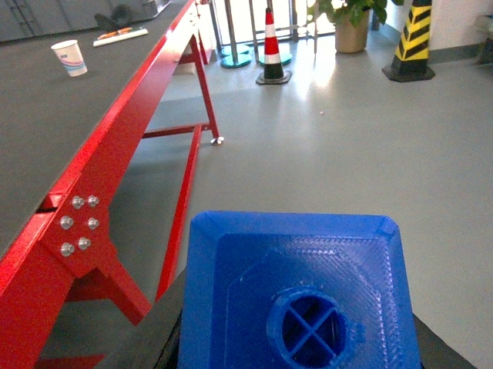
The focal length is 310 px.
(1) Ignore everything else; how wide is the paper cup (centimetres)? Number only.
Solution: 6.5
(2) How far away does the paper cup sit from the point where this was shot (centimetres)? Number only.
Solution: 92.5
